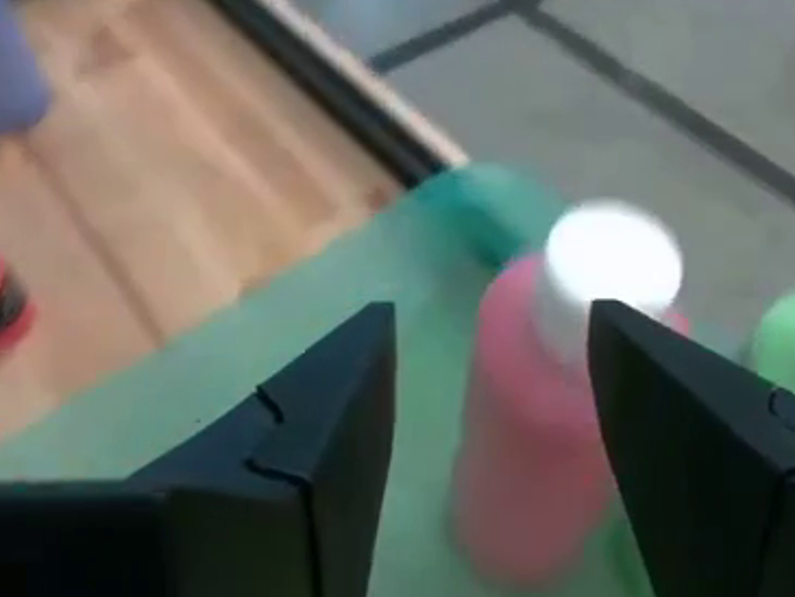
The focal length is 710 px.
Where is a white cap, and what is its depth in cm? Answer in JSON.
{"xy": [610, 256], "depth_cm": 13.8}
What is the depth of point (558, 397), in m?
0.149
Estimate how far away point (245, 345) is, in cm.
25.1
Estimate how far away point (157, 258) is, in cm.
33.3
